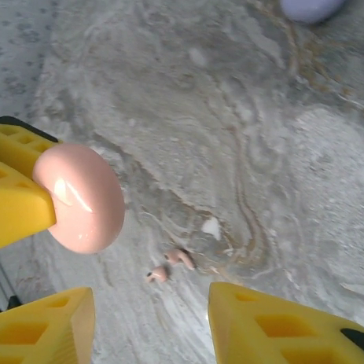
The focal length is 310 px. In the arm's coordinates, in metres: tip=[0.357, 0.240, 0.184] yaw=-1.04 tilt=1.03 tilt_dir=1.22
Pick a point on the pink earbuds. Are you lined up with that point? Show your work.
Pink earbuds: pixel (172, 262)
Spot straight below the gripper: (332, 279)
Error right in the picture ~ -0.136 m
Error up in the picture ~ 0.015 m
Picture right, in the arm's axes = (cos(yaw), sin(yaw)) = (cos(-1.04), sin(-1.04)) = (0.506, -0.862)
Picture up, in the arm's axes = (-sin(yaw), cos(yaw)) = (0.862, 0.506)
Move = error right * picture right + error up * picture up = -0.136 * (0.506, -0.862) + 0.015 * (0.862, 0.506) = (-0.056, 0.125) m
Goal = tip + move = (0.357, 0.240) + (-0.056, 0.125) = (0.301, 0.365) m
Length of the move = sqrt((-0.056)**2 + 0.125**2) = 0.137 m
Lined up (within 0.02 m)? 0.137 >= 0.02, so no
